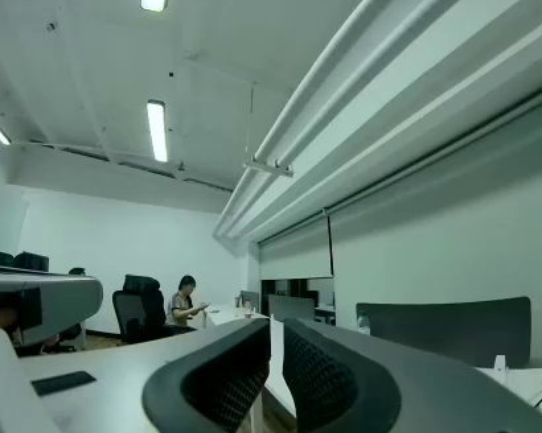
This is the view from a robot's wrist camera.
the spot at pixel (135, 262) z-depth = 10.3 ft
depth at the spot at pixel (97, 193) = 10.6 ft
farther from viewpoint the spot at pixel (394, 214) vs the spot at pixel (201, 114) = the spot at pixel (201, 114)
